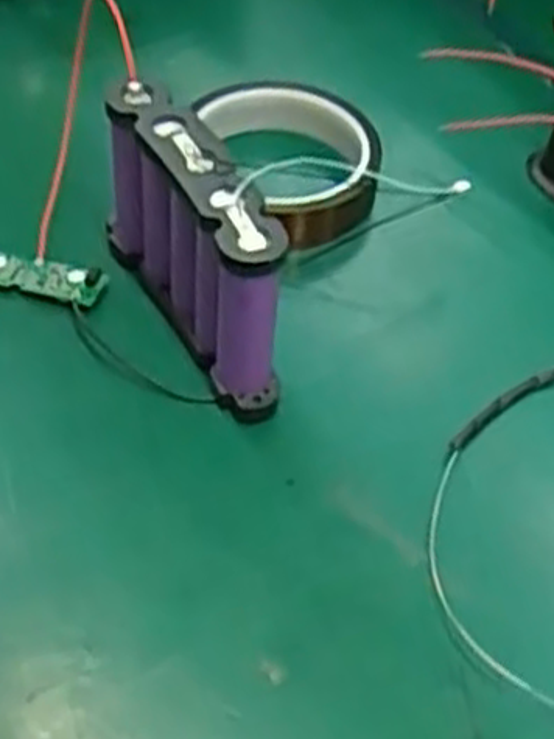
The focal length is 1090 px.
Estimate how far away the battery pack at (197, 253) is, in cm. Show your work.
Edge pixels: (124, 84), (265, 419)
True size ≈ 13.8 cm
Size in the image = sqrt((265 - 124)^2 + (419 - 84)^2) = 363 px
Depth = focal length * true size / size in the image = 1090 * 13.8 / 363 = 41.4 cm
